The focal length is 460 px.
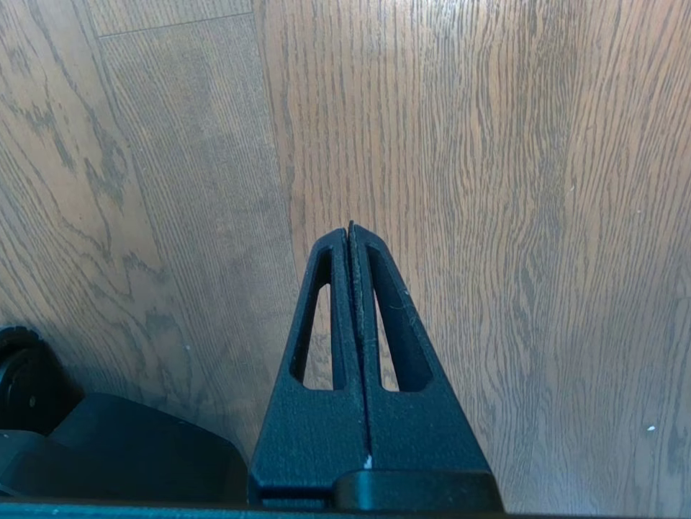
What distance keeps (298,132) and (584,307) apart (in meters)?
0.342

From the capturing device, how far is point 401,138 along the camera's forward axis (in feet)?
1.319

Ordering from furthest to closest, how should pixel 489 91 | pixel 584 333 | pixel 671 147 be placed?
pixel 584 333
pixel 671 147
pixel 489 91

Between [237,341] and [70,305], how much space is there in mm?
178

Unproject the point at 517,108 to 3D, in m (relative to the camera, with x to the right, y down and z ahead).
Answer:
(0.142, -0.127, 0.398)

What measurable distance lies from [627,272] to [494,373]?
0.170 meters

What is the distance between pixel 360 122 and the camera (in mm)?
393

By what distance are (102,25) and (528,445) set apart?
24.78 inches

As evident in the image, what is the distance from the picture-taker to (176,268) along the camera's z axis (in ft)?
1.457

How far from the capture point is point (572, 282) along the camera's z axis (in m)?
0.480

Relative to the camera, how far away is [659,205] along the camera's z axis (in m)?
0.447

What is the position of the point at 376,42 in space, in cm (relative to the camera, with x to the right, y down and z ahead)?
(2.3, -17.1, 36.7)

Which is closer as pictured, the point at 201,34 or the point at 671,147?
the point at 201,34

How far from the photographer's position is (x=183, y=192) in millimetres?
411

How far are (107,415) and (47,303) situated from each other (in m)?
0.136

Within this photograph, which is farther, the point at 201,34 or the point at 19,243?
the point at 19,243

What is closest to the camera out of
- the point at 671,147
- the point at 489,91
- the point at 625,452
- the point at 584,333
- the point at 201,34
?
the point at 201,34

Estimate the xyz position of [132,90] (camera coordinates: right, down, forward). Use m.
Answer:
(-0.178, -0.141, 0.370)

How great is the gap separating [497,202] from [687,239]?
194 millimetres

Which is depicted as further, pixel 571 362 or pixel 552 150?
pixel 571 362

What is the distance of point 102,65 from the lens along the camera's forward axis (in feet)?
1.179

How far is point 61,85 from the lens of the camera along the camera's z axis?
0.364 meters

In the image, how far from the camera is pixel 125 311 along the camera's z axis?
0.463 metres
